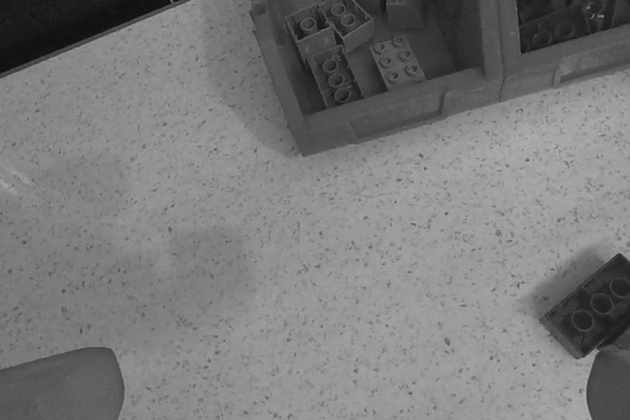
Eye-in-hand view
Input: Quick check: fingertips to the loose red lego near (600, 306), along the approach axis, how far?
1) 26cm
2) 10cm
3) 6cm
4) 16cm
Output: 4
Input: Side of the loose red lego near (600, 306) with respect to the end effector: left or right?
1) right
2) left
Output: 1
